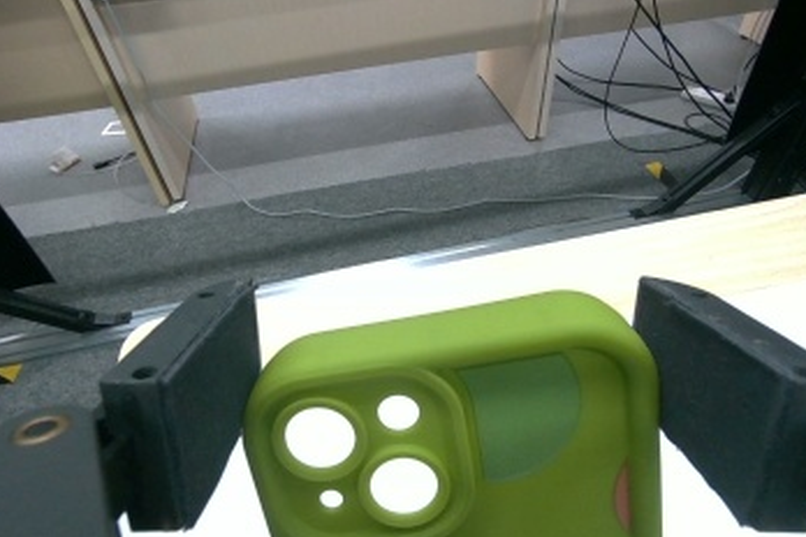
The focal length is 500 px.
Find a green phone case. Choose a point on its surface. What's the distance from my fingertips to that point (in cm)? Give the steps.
Where the fingertips would meet: at (444, 305), depth ≈ 11.4 cm
Green phone case: at (475, 410), depth ≈ 8.9 cm
Ahead = object depth - fingertip depth = 8.9 - 11.4 = -2.5 cm
Right of the fingertips ≈ 0.3 cm
Down from the fingertips ≈ 1.7 cm
Straight-line distance = sqrt(ahead^2 + right^2 + down^2) = sqrt((-2.5)^2 + 0.3^2 + 1.7^2) = 3.0 cm
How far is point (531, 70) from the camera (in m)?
1.586
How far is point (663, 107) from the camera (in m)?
1.803
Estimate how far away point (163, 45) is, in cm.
130.3
